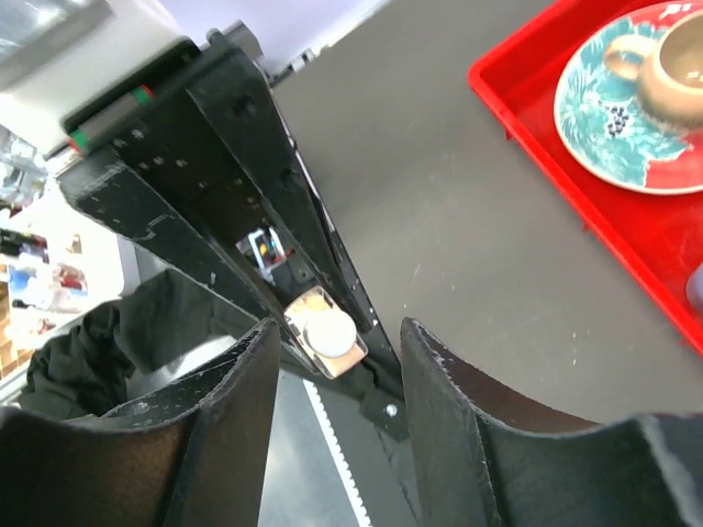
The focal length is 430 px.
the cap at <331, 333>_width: 2 cm.
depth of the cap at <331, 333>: 17 cm.
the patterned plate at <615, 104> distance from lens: 48 cm.
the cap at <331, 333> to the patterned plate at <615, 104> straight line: 49 cm.
